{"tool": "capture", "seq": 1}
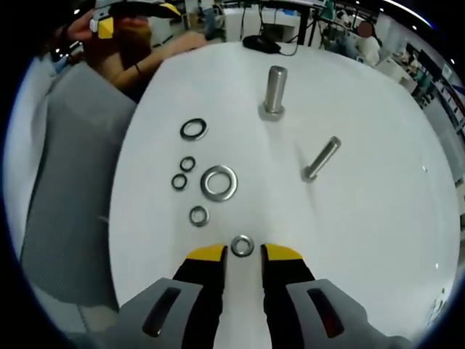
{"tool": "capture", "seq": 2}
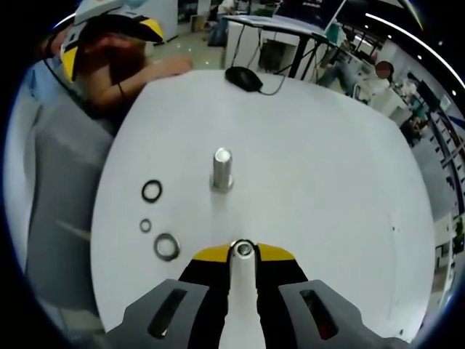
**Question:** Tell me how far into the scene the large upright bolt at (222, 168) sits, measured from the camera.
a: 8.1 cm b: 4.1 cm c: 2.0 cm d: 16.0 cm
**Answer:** d

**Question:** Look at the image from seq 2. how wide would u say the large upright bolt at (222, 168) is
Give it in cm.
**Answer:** 2.0 cm

